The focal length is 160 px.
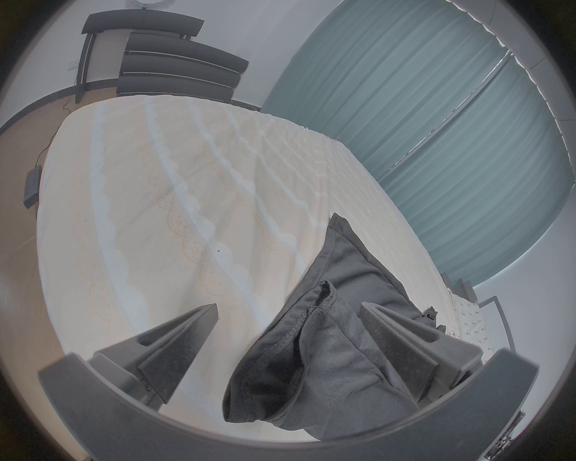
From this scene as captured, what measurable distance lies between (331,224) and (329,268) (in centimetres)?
8.3

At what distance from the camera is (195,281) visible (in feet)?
0.334

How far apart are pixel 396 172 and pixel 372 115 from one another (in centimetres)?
58.8

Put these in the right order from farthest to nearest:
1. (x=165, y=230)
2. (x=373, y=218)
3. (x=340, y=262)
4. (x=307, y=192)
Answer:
1. (x=373, y=218)
2. (x=307, y=192)
3. (x=340, y=262)
4. (x=165, y=230)

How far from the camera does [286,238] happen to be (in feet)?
0.601

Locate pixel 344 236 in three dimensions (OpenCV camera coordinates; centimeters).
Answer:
(9.4, 0.9, 24.8)

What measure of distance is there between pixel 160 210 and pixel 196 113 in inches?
8.15

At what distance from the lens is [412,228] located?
1.289 metres

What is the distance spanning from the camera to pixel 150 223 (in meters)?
0.100

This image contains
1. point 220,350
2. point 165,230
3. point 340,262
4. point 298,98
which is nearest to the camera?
point 220,350

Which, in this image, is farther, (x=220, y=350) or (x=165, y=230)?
(x=165, y=230)

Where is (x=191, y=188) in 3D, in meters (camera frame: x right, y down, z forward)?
(-0.098, -0.042, 0.141)

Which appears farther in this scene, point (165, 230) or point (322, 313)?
point (322, 313)

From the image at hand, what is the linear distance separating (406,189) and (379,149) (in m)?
0.455

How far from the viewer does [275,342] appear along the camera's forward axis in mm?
104

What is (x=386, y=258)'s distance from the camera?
0.338 m

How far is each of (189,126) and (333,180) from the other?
36.0 centimetres

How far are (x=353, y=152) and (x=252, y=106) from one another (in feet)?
4.716

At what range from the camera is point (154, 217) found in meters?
0.105

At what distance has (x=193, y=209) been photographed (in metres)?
0.132

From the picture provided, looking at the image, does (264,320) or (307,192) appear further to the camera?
(307,192)

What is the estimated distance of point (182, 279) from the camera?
9.7cm

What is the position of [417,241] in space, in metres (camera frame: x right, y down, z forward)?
(0.898, 0.074, 0.881)
